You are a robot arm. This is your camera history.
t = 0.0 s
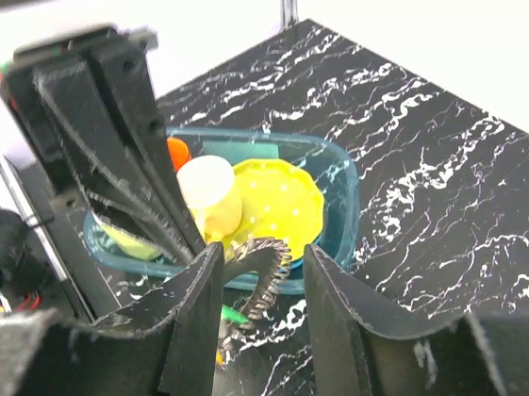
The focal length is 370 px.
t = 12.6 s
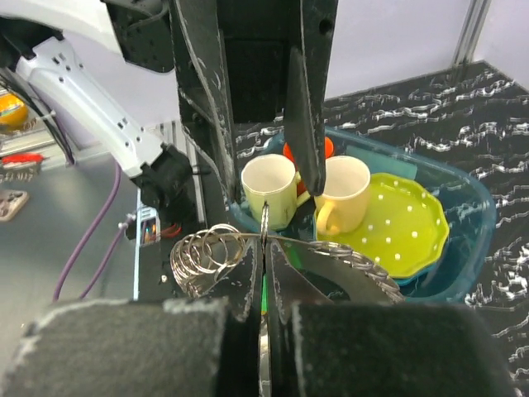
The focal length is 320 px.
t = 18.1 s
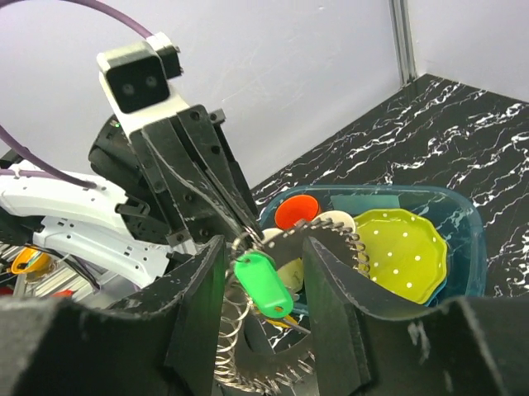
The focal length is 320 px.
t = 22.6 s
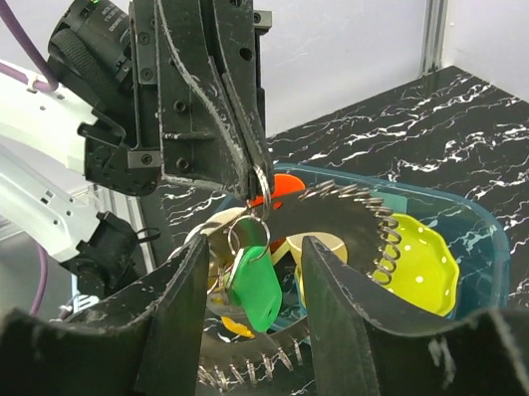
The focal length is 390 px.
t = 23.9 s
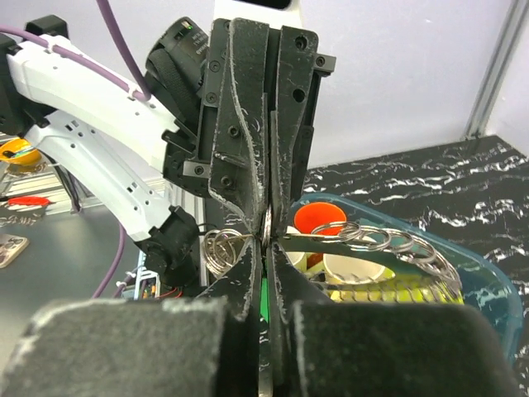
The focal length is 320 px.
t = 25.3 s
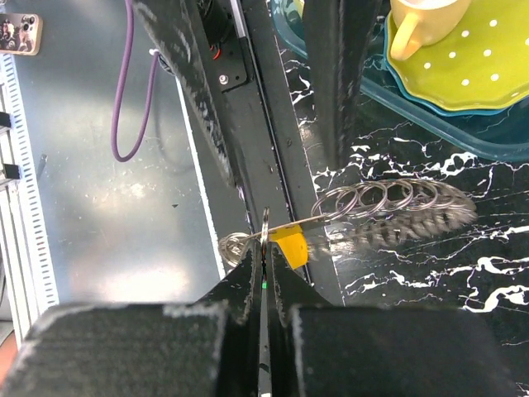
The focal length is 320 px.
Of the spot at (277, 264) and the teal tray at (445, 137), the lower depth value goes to the spot at (277, 264).
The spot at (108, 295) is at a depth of 22 inches.
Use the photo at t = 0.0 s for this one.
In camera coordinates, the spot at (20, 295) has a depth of 20 inches.
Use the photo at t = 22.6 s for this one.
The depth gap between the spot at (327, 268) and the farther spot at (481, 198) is 19 inches.
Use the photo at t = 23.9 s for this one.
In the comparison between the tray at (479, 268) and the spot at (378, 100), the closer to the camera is the tray at (479, 268).
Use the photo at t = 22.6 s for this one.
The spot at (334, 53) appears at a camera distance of 32 inches.
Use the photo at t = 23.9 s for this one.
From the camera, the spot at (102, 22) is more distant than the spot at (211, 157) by 14 inches.
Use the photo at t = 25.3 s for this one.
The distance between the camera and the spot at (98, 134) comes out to 22 inches.
